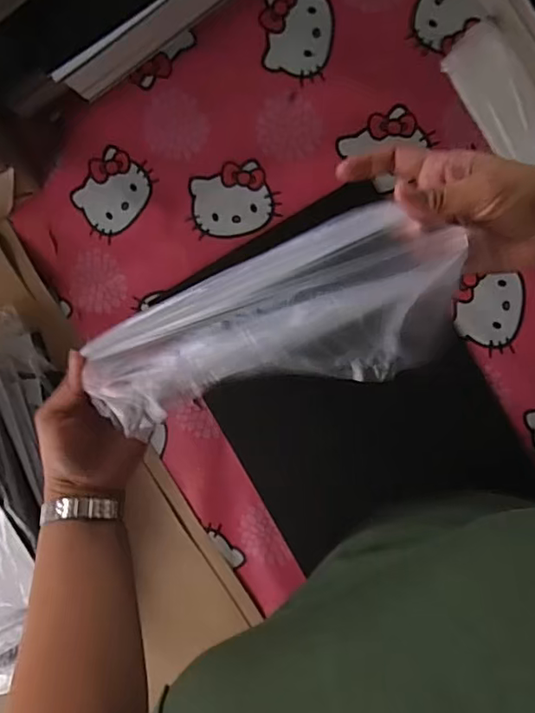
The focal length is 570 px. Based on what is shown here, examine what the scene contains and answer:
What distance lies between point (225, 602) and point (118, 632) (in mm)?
203

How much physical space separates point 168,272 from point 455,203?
30.6 cm

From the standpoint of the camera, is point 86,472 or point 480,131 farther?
point 480,131

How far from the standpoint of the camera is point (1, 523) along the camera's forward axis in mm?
536

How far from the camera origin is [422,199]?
349 mm

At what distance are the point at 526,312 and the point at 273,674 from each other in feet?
1.363

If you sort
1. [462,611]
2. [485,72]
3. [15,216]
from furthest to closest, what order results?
[15,216] → [485,72] → [462,611]

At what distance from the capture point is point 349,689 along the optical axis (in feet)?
0.685

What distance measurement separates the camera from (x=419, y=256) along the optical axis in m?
0.354

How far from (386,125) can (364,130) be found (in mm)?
20

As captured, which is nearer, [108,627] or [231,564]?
[108,627]

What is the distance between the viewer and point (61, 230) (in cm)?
58.9

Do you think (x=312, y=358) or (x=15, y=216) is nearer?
(x=312, y=358)

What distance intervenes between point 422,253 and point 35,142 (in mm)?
425

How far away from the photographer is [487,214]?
34.6 centimetres

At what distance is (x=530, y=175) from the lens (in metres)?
0.341

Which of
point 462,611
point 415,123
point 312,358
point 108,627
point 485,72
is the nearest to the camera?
point 462,611

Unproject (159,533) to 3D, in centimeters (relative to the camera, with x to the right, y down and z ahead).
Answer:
(-11.3, 18.6, 59.4)

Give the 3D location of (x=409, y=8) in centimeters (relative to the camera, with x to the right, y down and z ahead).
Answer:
(13.0, -31.9, 51.7)

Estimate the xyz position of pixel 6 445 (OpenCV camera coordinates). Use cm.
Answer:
(-25.6, 8.7, 55.5)

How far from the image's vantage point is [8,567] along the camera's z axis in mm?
533

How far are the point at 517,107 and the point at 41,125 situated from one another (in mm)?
450

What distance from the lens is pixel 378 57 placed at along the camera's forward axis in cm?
52.6
